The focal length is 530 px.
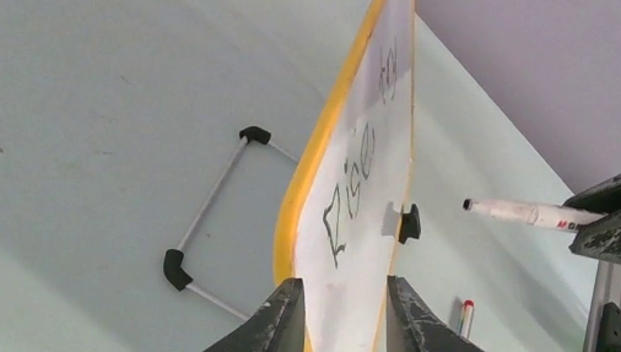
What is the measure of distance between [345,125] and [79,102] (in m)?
0.226

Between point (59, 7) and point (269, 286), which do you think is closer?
point (269, 286)

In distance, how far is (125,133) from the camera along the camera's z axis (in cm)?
36.7

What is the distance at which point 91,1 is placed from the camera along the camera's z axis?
417mm

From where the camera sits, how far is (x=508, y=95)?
2.506ft

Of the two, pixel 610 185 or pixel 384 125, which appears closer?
pixel 610 185

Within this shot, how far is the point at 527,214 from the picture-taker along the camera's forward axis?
0.658 ft

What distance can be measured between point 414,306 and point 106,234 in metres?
0.250

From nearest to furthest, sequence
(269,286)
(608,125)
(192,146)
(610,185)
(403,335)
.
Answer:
(403,335), (610,185), (269,286), (192,146), (608,125)

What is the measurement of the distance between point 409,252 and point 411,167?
82 mm

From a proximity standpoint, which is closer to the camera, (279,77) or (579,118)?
(279,77)

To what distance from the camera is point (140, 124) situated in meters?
0.378

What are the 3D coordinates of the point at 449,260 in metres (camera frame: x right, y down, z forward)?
(0.132, 0.080, 0.486)

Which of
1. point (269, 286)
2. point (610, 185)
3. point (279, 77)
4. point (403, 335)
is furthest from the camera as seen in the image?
point (279, 77)

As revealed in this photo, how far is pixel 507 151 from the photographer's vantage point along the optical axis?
2.245 ft

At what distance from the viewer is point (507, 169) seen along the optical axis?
655 millimetres

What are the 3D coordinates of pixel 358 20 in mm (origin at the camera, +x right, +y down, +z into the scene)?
(59, -185, 644)

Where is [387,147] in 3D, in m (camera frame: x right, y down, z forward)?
(0.047, -0.017, 0.322)

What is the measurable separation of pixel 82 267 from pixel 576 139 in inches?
26.89

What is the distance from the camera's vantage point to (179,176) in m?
0.371

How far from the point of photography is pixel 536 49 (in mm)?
720

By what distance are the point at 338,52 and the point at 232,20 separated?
0.126 meters

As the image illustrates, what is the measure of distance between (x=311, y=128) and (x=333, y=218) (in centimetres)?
28.0
